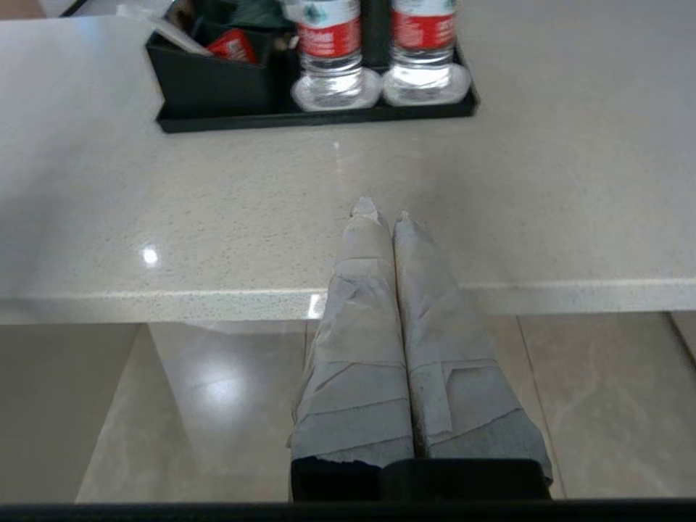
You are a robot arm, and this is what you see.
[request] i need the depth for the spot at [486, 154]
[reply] 17.9 inches
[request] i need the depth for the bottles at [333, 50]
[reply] 18.5 inches
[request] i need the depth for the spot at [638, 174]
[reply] 16.7 inches
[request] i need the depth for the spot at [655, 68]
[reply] 21.4 inches
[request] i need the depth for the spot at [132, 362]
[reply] 51.4 inches
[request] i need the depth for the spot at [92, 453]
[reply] 45.1 inches
